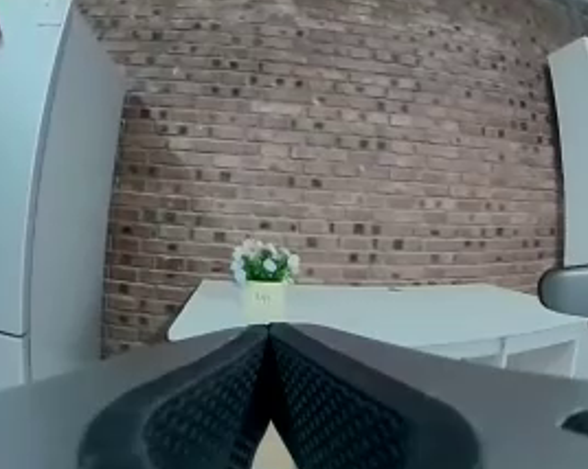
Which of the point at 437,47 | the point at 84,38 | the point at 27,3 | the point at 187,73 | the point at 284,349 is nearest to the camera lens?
the point at 284,349

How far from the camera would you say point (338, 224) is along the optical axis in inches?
52.88

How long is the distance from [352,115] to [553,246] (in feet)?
4.269

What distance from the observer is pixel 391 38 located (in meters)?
1.329

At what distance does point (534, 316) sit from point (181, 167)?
133.1 cm

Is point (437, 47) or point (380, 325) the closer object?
point (380, 325)

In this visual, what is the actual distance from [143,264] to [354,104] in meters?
1.082

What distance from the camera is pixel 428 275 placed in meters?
1.429

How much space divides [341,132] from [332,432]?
1331mm

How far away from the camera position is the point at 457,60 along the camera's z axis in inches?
54.98

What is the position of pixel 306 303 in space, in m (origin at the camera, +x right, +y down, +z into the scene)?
(0.039, 0.220, 1.065)

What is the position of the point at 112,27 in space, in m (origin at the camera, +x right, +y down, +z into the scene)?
(-0.775, -0.871, 1.107)

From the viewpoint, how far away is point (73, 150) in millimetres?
774

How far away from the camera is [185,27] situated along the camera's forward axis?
116.6 cm

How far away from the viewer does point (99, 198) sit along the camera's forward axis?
101.0 cm

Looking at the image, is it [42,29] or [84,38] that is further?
[84,38]

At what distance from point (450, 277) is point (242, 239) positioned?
93.1cm

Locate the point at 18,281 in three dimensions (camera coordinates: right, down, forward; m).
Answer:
(-0.599, 0.130, 0.599)

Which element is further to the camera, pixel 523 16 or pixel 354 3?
pixel 523 16

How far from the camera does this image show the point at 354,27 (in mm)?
1295

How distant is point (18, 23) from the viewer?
532mm

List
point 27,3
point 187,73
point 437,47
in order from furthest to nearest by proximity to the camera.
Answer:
point 437,47 > point 187,73 > point 27,3

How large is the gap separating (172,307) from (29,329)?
2.038 feet
